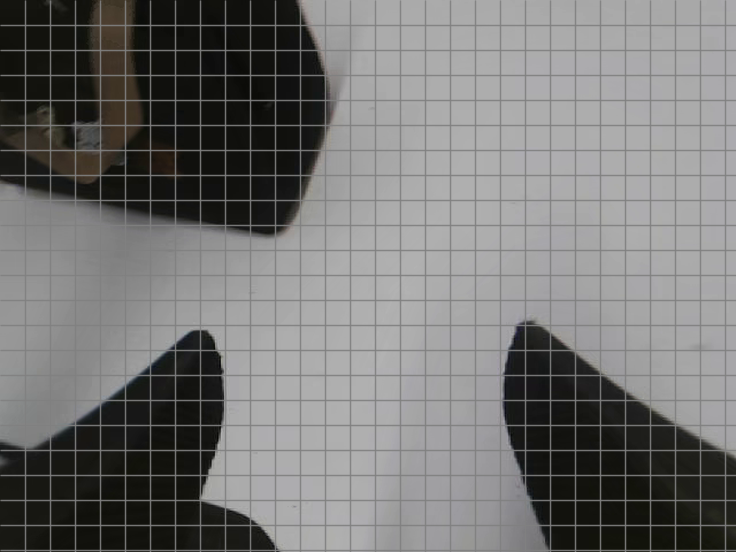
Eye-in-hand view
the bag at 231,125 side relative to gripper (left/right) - Left.
